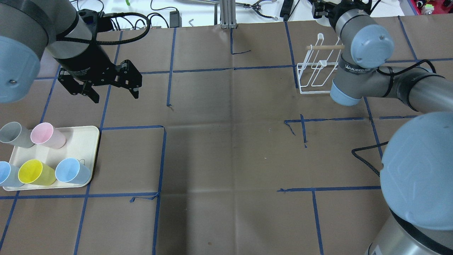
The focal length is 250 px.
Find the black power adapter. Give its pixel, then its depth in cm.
(175, 18), 121.0 cm
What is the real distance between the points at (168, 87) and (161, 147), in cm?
24.4
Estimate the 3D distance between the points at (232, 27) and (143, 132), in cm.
57.4
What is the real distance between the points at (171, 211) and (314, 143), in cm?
51.7
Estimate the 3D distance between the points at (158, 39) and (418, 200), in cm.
106.5
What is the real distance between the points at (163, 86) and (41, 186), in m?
0.53
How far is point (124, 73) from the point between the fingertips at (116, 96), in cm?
11.0
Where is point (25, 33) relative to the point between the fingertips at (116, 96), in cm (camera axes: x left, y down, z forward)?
-2.6, -3.7, -29.0
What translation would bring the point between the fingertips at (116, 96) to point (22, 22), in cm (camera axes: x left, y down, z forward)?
-2.3, -4.9, -29.1
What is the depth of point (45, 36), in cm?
31.3
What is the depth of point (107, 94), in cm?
96.6
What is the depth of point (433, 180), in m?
0.23
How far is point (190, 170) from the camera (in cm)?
82.4
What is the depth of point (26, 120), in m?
0.94
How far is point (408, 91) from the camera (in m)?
0.52
